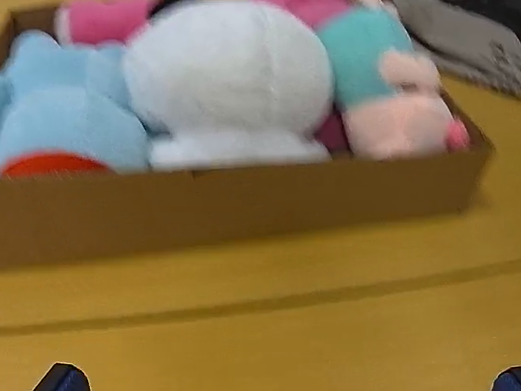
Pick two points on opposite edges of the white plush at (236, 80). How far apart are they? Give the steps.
Physical size: about 15.8 cm
Endpoints: (127, 87), (332, 75)
Size in pixels = sqrt((332 - 127)^2 + (87 - 75)^2) = 205 px
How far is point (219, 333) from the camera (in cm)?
31.5
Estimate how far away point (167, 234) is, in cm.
34.0
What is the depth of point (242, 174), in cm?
32.2
